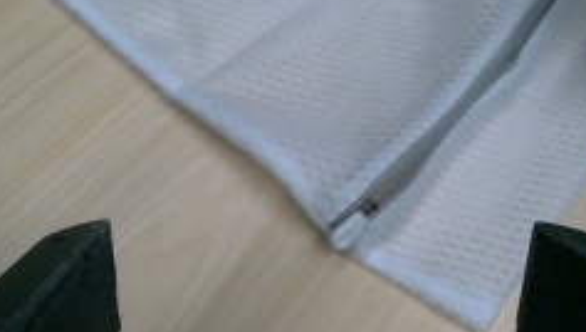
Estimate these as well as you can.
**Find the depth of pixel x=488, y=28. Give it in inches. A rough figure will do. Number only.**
13

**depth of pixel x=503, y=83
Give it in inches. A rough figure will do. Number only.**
12

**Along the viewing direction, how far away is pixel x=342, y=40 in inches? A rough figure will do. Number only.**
12

